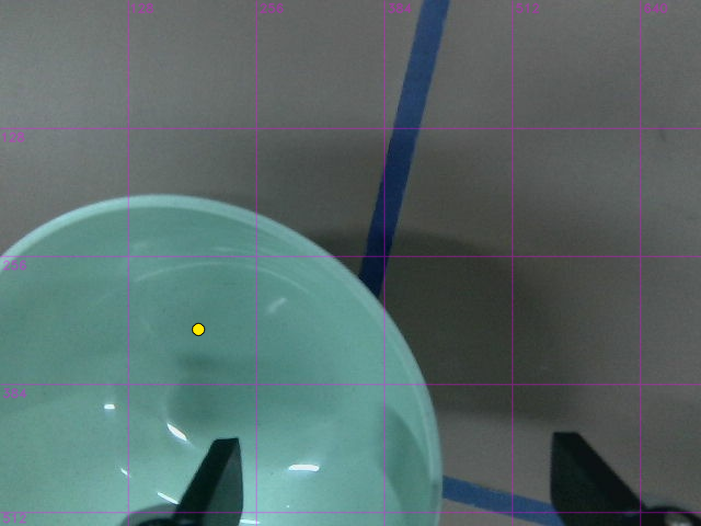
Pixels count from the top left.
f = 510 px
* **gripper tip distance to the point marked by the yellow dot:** 9 centimetres.
